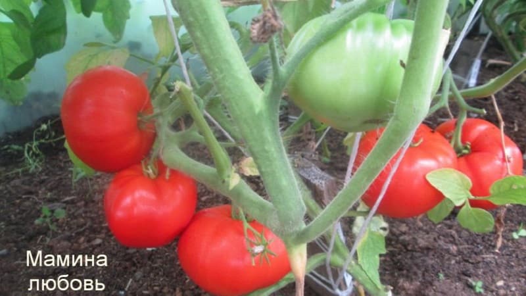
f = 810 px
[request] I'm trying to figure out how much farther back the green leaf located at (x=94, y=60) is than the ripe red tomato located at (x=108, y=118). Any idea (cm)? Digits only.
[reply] 11.6
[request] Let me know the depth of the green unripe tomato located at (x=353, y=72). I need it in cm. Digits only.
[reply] 51.2
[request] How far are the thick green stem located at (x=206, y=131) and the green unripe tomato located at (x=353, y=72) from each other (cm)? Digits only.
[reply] 11.0
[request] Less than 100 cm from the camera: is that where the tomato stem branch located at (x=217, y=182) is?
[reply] yes
